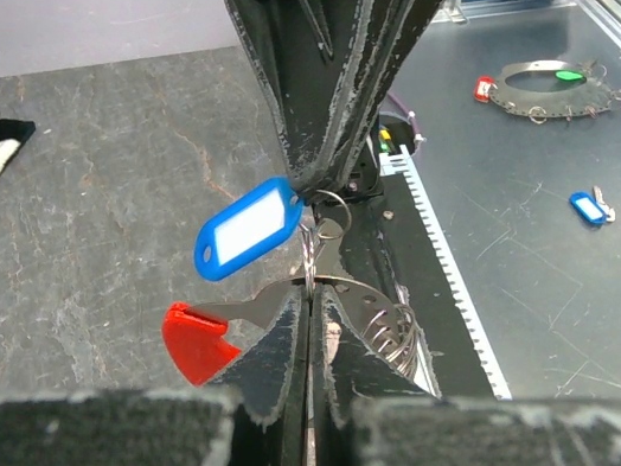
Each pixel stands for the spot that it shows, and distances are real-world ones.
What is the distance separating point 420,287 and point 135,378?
284 mm

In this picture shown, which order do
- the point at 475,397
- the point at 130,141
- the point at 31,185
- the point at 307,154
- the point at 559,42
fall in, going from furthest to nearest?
the point at 559,42 → the point at 130,141 → the point at 31,185 → the point at 475,397 → the point at 307,154

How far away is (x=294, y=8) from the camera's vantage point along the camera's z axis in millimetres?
158

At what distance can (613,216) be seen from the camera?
560 millimetres

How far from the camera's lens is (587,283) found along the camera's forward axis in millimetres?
508

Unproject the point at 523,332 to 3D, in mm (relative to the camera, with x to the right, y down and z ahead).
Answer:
(200, 94, 477)

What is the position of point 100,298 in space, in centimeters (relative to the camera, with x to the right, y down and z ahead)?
(-21.4, 6.6, 52.3)

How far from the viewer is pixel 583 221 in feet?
1.829

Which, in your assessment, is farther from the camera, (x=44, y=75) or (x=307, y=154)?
(x=44, y=75)

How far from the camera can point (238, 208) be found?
0.528ft

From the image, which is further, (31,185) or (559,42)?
(559,42)

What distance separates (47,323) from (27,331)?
20mm

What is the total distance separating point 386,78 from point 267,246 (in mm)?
59

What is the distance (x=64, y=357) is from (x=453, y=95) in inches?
22.51

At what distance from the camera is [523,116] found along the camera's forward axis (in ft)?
2.200

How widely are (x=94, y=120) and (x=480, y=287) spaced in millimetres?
547

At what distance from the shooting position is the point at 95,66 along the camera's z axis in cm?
78.4

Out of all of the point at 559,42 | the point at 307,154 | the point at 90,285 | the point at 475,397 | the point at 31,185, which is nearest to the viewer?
the point at 307,154

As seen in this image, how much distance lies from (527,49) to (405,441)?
85.6 centimetres

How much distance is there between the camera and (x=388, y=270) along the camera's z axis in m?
0.529

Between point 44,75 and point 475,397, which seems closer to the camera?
point 475,397

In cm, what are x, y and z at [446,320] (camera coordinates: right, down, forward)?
(13.0, 8.4, 48.7)

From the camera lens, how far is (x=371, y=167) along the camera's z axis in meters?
0.610
